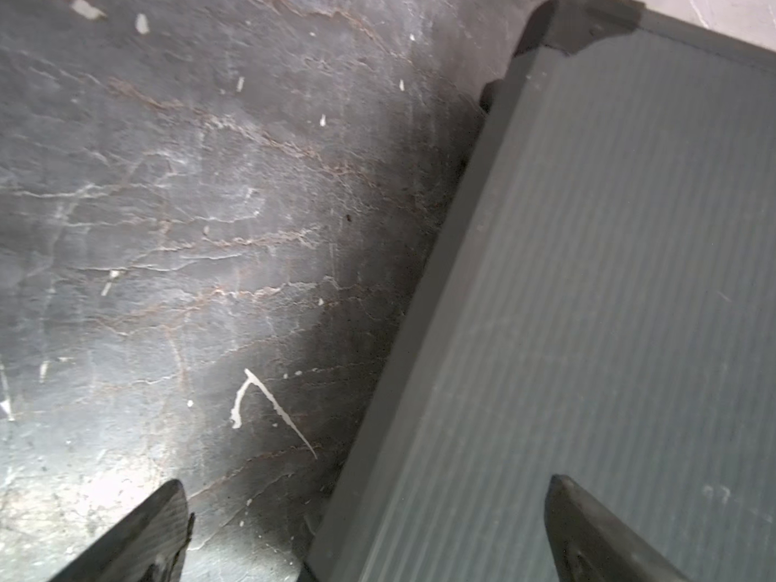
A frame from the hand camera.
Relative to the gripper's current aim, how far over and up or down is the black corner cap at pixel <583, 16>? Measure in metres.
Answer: Right 0.098 meters, up 0.119 meters
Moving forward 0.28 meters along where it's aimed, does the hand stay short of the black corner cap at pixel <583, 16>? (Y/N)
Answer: N
